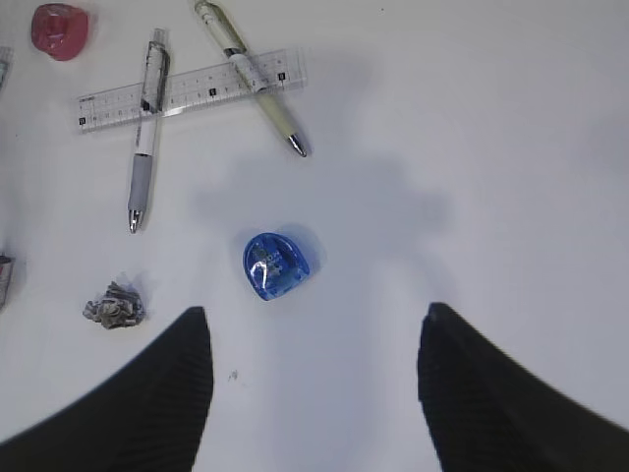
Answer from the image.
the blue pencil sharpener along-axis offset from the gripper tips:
16.7cm.
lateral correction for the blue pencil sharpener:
Left: 2.1cm.
